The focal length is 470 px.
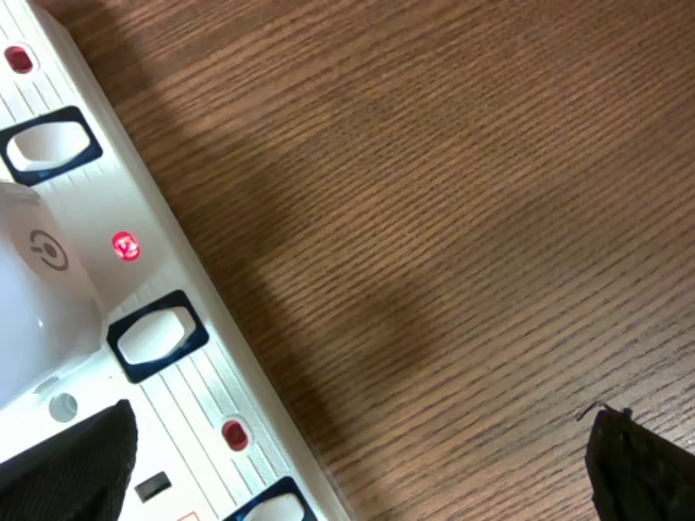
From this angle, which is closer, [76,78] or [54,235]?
[54,235]

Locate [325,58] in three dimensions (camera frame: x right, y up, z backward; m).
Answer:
(-0.006, 0.059, -0.137)

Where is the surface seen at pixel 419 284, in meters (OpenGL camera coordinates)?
(0.021, -0.007, -0.136)

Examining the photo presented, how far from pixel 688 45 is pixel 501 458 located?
0.436 ft

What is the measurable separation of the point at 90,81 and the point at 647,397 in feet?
0.601

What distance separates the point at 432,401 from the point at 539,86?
97 millimetres

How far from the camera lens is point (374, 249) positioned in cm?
13.6

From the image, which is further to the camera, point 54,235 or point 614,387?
point 614,387

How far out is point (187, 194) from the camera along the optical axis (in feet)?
0.452

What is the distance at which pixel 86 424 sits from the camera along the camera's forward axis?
0.082 m

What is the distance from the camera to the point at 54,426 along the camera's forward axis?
11.4 cm

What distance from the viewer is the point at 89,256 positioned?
115 millimetres

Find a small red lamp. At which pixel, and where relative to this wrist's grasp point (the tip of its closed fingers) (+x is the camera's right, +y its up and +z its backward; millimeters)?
(123, 248), offset (-58, 38, -22)

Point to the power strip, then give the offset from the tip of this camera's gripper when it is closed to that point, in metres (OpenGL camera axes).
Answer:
(180, 275), offset (-0.045, 0.031, -0.025)

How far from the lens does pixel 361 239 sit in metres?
0.136

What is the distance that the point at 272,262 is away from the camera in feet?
0.449

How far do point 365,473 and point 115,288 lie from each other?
85 mm

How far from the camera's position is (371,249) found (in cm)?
13.6

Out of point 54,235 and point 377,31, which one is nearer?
point 54,235
